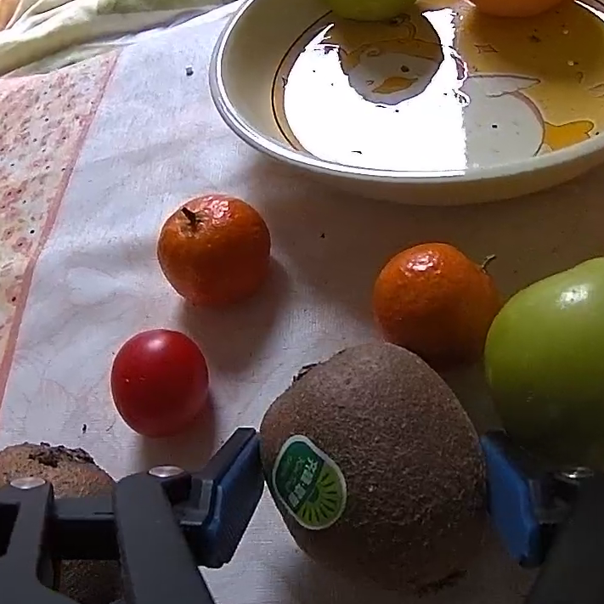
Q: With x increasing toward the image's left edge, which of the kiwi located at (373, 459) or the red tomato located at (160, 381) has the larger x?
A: the red tomato
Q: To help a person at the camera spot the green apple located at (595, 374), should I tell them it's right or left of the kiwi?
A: right
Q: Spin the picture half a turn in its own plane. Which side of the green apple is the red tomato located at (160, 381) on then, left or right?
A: right
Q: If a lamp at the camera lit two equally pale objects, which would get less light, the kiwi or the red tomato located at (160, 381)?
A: the red tomato
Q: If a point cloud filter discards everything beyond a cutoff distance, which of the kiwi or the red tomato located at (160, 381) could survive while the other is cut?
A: the kiwi
